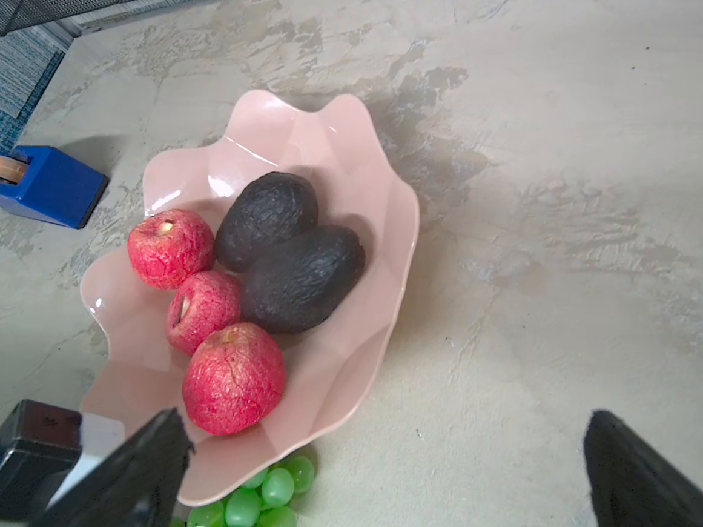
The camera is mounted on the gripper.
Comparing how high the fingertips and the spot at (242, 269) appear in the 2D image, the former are lower.
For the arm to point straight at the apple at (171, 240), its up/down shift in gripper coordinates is 5.9 centimetres down.
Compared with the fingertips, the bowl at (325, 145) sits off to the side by 4.3 centimetres to the left.
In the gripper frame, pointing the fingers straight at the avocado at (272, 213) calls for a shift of 7.4 centimetres to the left and 4.2 centimetres down.
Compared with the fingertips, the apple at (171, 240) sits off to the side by 14.4 centimetres to the left.
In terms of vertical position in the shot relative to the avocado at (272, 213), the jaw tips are further down.
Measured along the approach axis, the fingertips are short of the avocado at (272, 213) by 18.7 centimetres.
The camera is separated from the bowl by 31.7 centimetres.
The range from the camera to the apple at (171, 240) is 28.1 centimetres.
